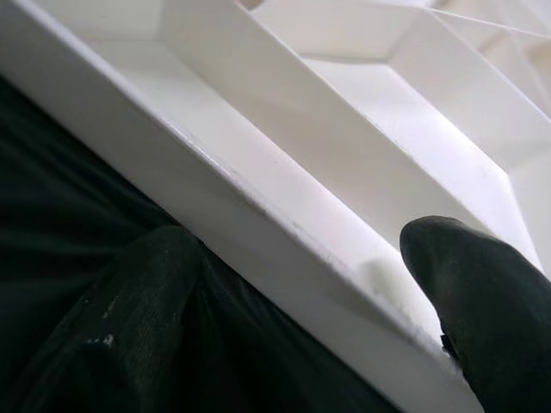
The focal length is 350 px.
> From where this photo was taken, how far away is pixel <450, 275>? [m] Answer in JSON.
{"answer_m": 0.073}
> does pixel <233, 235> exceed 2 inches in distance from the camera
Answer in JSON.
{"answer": true}
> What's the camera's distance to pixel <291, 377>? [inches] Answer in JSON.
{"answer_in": 3.5}
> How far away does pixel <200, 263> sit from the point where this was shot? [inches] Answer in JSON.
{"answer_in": 3.6}
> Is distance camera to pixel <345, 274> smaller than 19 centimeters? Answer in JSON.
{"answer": true}
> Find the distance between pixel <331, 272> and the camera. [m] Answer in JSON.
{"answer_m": 0.076}
